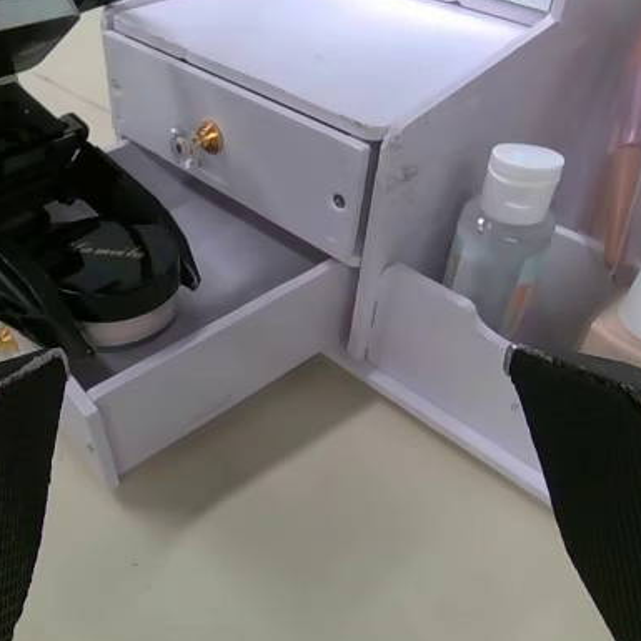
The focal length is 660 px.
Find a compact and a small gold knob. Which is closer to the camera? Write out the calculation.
Compact: pixel (115, 268), depth ≈ 24.2 cm
Small gold knob: pixel (210, 140), depth ≈ 26.6 cm
Comparison: 24.2 < 26.6
Closer: compact
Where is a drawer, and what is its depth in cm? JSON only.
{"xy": [292, 168], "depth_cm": 24.4}
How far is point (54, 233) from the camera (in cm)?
25.2
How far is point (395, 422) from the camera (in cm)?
27.4
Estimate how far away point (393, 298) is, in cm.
25.2
